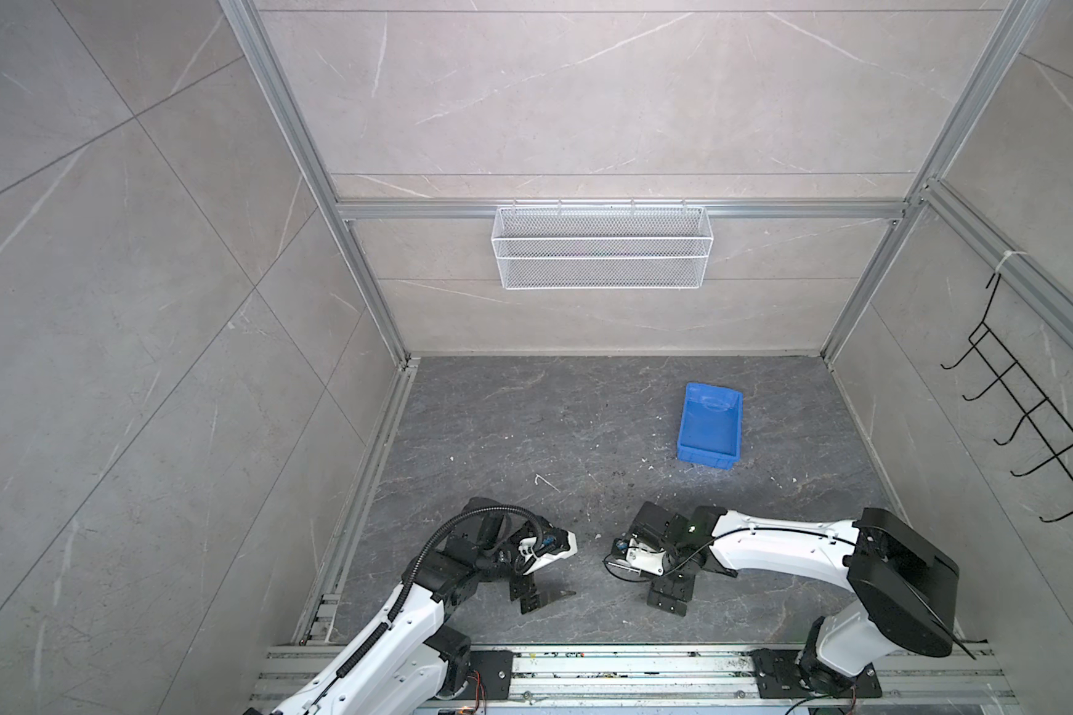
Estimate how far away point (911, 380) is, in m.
0.971
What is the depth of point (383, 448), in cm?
106.5
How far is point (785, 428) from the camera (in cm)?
108.9
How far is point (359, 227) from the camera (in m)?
0.990
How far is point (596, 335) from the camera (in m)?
1.219
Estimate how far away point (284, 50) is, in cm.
74.6
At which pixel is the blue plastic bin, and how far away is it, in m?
(710, 417), 1.099 m
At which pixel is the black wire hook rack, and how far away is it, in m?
(1040, 433), 0.680 m
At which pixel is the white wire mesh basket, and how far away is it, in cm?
(530, 255), 95.9 cm
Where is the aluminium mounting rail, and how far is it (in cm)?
(601, 677), 76.1 cm
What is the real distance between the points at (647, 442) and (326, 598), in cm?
72.0
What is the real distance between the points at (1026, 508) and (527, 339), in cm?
107.6
